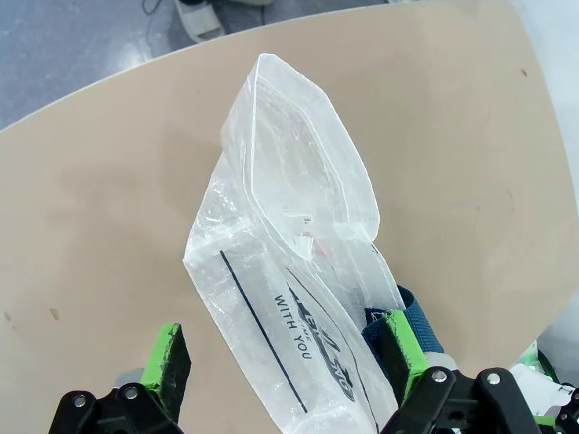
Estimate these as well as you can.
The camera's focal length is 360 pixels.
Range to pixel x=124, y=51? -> 1121 mm
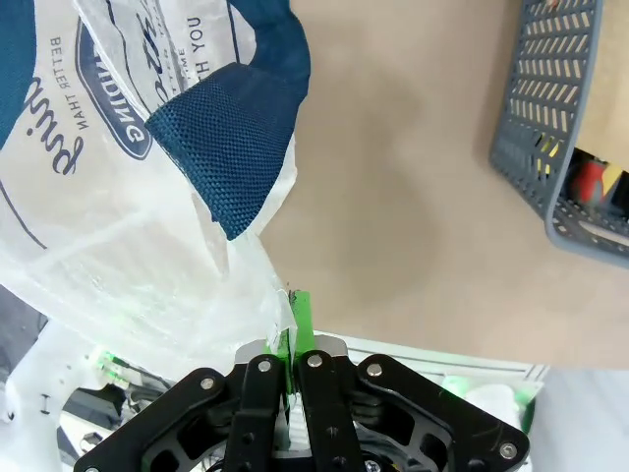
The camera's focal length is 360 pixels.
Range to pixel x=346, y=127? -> 306 mm
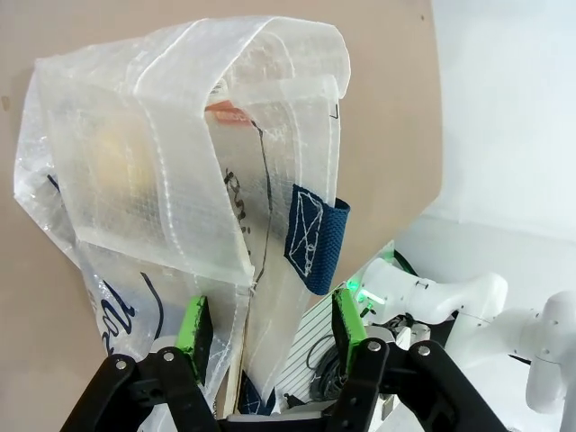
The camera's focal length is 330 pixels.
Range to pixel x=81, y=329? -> 269 mm
